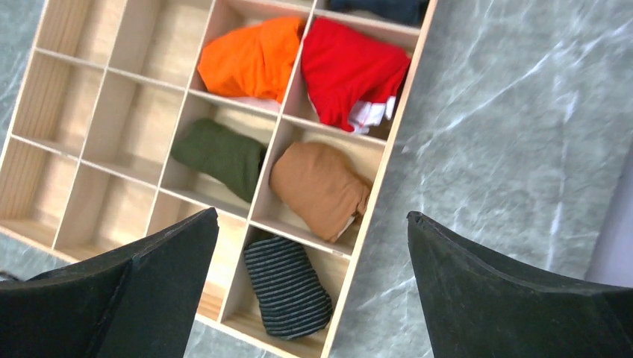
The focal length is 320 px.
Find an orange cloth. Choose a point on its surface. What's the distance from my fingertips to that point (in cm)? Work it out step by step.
Where the fingertips would meet: pixel (309, 218), depth ≈ 14.9 cm
Orange cloth: pixel (247, 60), depth ≈ 33.0 cm
Forward = object depth − fingertip depth = 33.0 − 14.9 = 18.1 cm
Right of the fingertips ≈ -7.1 cm
Down from the fingertips ≈ -13.9 cm
Distance = √(forward² + right² + down²) = √(18.1² + (-7.1)² + (-13.9)²) = 23.9 cm
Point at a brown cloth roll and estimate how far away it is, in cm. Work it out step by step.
Position in the image: (317, 184)
Edge pixels: (287, 150), (351, 216)
Apparent size = √((351 − 287)² + (216 − 150)²) = 92 px
True size ≈ 9.3 cm
Depth = focal length × true size / apparent size = 320 × 9.3 / 92 = 32.3 cm
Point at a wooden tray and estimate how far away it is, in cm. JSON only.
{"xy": [98, 189], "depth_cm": 40.0}
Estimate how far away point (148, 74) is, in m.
0.411
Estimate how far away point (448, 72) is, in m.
0.338
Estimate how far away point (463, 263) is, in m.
0.088
